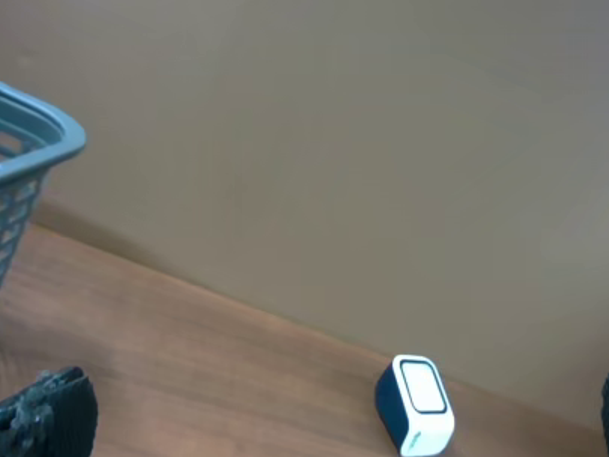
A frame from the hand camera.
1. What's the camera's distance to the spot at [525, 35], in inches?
roughly 25.1 in
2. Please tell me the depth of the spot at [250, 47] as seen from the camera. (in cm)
roughly 67.3 cm
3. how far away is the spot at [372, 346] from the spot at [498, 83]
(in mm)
roughly 497 mm
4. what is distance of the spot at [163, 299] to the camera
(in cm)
roughly 76.7 cm
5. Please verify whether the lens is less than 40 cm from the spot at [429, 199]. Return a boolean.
false
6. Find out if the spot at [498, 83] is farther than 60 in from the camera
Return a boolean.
false
